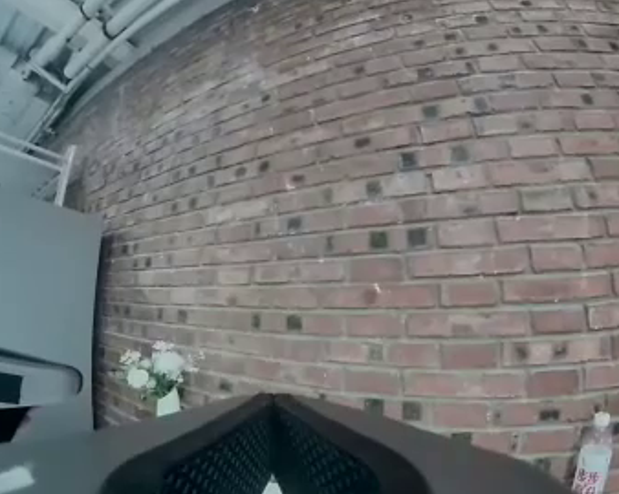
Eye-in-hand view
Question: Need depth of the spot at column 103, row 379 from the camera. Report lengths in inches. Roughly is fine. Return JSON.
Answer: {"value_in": 34}

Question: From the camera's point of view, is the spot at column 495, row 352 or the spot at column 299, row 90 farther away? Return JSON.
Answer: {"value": "spot at column 299, row 90"}

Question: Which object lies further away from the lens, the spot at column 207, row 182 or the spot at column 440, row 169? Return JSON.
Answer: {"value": "spot at column 207, row 182"}

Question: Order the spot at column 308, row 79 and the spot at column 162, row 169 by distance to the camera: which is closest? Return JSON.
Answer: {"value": "spot at column 308, row 79"}

